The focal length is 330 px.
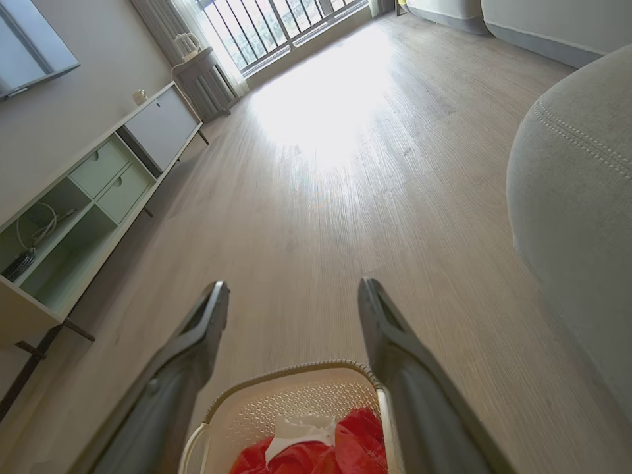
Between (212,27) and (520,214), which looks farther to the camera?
(212,27)

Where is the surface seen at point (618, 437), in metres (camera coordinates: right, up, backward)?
(0.370, -0.246, -0.410)

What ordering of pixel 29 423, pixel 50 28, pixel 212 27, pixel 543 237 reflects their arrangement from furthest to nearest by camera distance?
1. pixel 212 27
2. pixel 50 28
3. pixel 29 423
4. pixel 543 237

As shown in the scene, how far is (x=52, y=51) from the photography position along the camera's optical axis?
182.2 centimetres

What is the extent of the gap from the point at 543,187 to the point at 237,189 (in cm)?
138.4

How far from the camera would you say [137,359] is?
0.970 meters

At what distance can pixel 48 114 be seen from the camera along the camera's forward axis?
172.2 cm

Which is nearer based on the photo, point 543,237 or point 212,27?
point 543,237

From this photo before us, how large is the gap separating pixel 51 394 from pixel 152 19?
128.11 inches

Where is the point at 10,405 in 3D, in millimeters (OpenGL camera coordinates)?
(-1186, -656, -1136)

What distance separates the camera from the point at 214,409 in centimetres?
49.2

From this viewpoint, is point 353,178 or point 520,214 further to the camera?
point 353,178

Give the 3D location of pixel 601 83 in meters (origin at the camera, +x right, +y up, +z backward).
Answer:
(0.278, 0.149, -0.328)

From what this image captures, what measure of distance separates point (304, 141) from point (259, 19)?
8.043 feet

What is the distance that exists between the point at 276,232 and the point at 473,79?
3.066 ft

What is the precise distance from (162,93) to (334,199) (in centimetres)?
173.6

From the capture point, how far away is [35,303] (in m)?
0.990

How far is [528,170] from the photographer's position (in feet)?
1.293

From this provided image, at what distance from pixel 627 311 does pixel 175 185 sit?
2.304 metres

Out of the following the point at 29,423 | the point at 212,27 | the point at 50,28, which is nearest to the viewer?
the point at 29,423

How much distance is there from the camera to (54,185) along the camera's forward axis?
128.0cm

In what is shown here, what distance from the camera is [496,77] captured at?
1.194m

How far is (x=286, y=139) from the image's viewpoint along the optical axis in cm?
178.2
